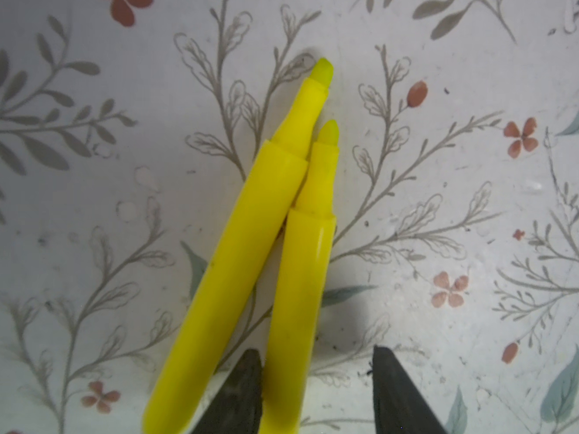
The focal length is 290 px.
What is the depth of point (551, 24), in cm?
8.8
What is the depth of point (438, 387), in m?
0.089
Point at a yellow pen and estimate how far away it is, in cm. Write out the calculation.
Position in the image: (277, 172)
Edges: (219, 241), (264, 262)
Size in pixels = sqrt((264 - 219)^2 + (262 - 241)^2) = 50 px
True size: about 1.4 cm
Depth = focal length * true size / size in pixels = 290 * 1.4 / 50 = 8.1 cm
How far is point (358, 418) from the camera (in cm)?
10.6
